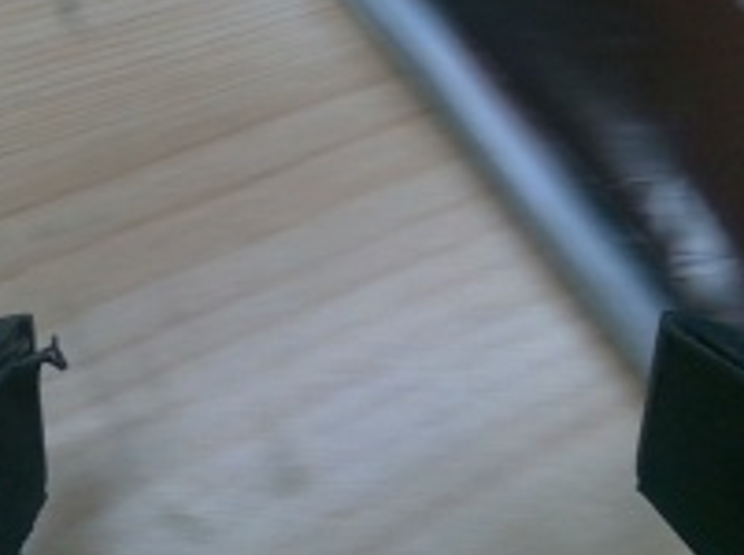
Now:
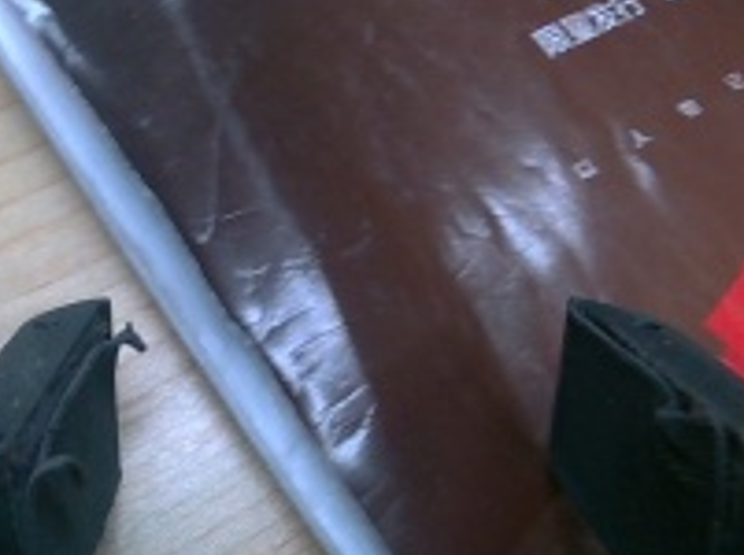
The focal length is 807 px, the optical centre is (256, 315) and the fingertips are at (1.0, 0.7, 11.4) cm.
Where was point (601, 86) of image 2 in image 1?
out of view
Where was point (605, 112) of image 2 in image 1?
out of view
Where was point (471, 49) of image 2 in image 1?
out of view
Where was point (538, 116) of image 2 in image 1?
out of view
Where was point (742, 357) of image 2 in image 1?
out of view
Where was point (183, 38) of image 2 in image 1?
[608, 103]
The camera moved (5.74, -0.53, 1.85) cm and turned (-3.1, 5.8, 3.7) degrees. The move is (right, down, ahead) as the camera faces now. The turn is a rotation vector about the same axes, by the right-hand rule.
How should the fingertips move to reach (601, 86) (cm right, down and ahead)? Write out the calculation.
Match in image 1: out of view, so can't triangulate
Depth by eye ~ 13.0 cm
Right of the camera = (x - centre x) * depth / focal length = (601 - 256) * 13.0 / 807 = 5.6 cm
Down from the camera = (y - centre y) * depth / focal length = (86 - 315) * 13.0 / 807 = -3.7 cm
Offset = (right, down, depth) - fingertips = (5.6, -3.7, 13.0) - (1.0, 0.7, 11.4) = (4.6, -4.4, 1.6) cm
Would the fingertips close on that exact spot? no
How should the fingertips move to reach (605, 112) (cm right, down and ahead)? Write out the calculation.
Match in image 1: out of view, so can't triangulate
Depth by eye ~ 12.7 cm
Right of the camera = (x - centre x) * depth / focal length = (605 - 256) * 12.7 / 807 = 5.5 cm
Down from the camera = (y - centre y) * depth / focal length = (112 - 315) * 12.7 / 807 = -3.2 cm
Offset = (right, down, depth) - fingertips = (5.5, -3.2, 12.7) - (1.0, 0.7, 11.4) = (4.5, -3.9, 1.3) cm
Would the fingertips close on that exact spot? no
